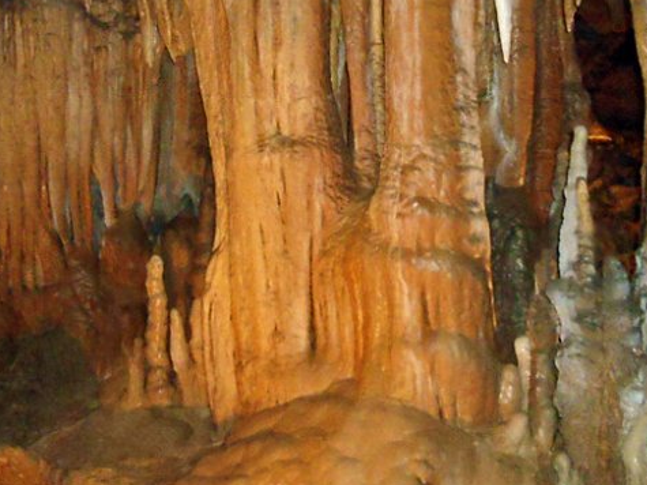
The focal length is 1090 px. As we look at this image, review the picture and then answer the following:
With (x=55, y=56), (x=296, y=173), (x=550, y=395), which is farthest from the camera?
(x=55, y=56)

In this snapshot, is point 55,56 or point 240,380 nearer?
point 240,380

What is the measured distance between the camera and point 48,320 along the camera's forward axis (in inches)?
408

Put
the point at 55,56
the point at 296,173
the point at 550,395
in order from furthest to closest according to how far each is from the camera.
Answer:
the point at 55,56 > the point at 296,173 > the point at 550,395

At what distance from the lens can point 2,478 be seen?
26.5 feet

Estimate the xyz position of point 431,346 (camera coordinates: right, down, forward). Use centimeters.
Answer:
(64, 61, 648)

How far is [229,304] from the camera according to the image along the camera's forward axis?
25.0 ft

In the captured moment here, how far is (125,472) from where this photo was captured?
755 centimetres

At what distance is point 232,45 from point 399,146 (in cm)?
155

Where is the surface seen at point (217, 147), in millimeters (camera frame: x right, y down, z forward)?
(-765, -687, 7898)

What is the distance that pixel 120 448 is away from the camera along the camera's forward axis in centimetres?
789

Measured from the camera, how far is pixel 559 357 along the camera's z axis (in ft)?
20.0

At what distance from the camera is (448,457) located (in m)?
6.10

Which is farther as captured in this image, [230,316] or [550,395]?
[230,316]

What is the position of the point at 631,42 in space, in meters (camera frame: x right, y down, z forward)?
(3.59, -2.32, 12.37)

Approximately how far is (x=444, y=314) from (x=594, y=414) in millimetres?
1100

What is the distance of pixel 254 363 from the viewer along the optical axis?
742 cm

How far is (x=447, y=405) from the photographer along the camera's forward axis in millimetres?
6457

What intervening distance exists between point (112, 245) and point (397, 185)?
457cm

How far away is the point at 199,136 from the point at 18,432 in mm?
3239

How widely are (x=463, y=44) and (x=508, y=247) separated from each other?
5.54ft

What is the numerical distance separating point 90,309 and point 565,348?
18.4 ft
